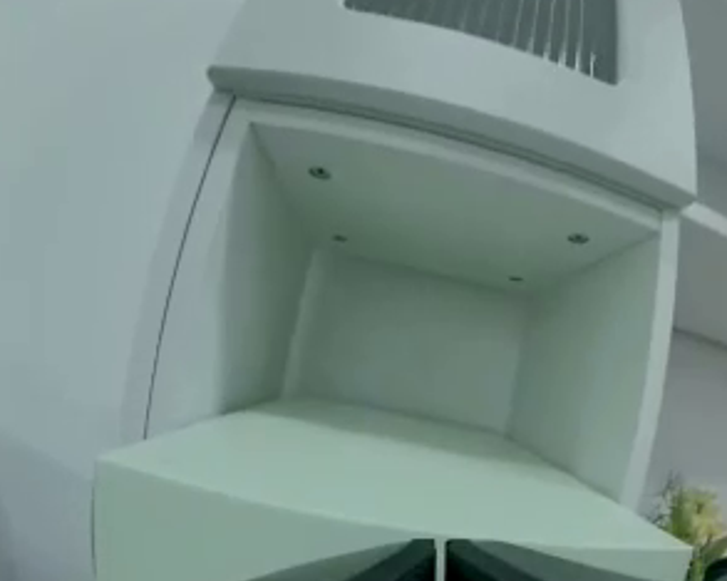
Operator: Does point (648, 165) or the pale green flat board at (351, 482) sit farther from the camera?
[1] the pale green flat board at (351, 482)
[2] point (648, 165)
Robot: [2] point (648, 165)
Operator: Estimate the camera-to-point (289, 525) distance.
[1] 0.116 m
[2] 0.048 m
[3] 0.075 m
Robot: [1] 0.116 m
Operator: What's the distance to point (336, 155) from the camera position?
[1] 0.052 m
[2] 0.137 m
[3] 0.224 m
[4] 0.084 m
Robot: [3] 0.224 m
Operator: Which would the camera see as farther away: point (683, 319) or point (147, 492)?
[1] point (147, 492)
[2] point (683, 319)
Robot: [2] point (683, 319)
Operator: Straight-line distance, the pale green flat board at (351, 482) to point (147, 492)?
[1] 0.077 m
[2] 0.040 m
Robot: [1] 0.077 m
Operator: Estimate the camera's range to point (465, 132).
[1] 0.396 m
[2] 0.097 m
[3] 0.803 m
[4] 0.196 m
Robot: [4] 0.196 m
